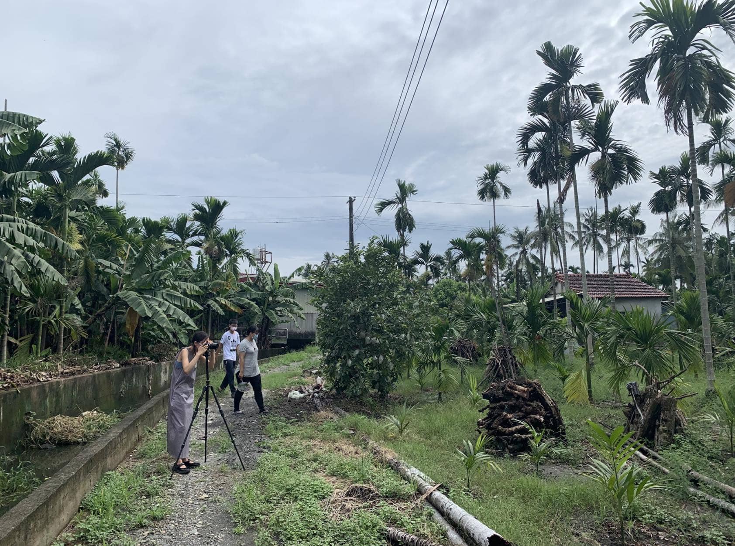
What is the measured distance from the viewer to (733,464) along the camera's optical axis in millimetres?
6172

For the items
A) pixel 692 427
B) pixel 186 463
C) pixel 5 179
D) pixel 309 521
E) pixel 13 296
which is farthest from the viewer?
pixel 13 296

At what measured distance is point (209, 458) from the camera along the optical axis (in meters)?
6.88

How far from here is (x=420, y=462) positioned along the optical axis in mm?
6246

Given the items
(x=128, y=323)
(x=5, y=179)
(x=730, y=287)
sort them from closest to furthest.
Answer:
(x=5, y=179), (x=128, y=323), (x=730, y=287)

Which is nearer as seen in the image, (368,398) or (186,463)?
(186,463)

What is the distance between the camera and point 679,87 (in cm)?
1012

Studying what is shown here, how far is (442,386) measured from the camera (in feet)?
38.0

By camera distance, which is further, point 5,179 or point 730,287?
point 730,287

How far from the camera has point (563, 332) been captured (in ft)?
34.8

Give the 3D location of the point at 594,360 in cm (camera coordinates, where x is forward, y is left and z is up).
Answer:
(1559, -739, -286)

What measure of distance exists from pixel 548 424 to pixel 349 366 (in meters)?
4.27

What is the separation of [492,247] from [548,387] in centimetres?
394

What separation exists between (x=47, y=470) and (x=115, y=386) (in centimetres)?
520

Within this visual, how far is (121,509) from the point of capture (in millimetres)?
4965

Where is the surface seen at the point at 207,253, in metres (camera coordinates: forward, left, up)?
(23.81, 7.93, 0.97)

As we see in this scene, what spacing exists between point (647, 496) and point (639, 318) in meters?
3.94

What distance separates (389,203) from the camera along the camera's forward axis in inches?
1126

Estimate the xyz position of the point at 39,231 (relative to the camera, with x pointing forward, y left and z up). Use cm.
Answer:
(951, 651, 82)

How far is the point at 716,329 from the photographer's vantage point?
1355cm

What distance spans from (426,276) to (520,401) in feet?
70.0

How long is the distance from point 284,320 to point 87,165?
17.4 m

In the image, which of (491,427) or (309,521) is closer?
(309,521)
